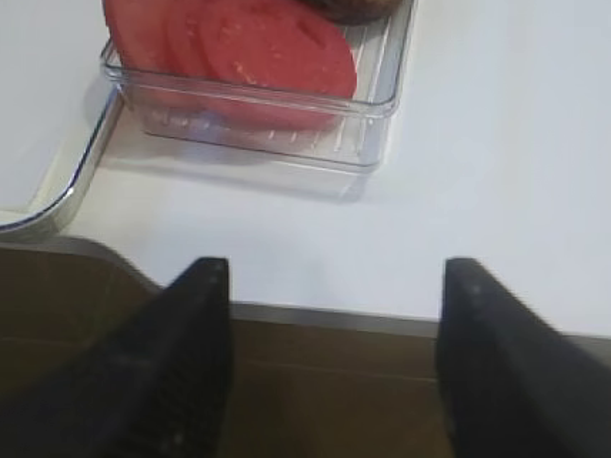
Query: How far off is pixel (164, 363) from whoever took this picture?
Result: Somewhere near 8.4 cm.
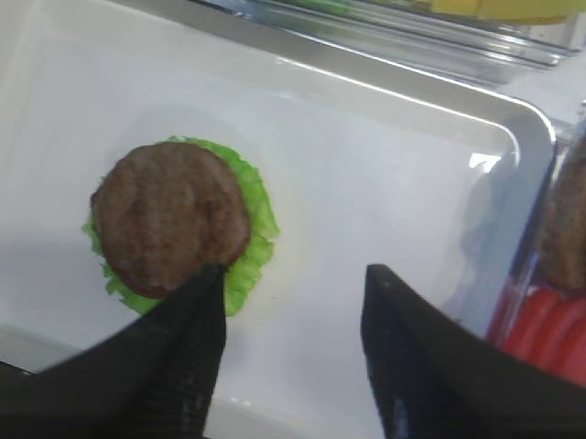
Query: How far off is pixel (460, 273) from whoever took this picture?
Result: Somewhere near 28.9 cm.
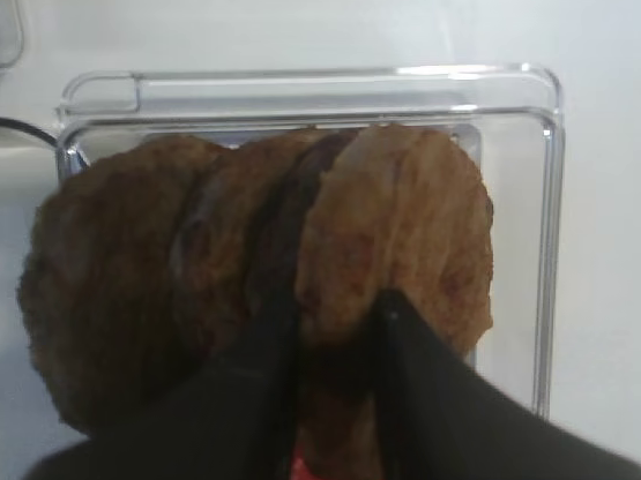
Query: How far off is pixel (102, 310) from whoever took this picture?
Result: Somewhere near 13.9 cm.
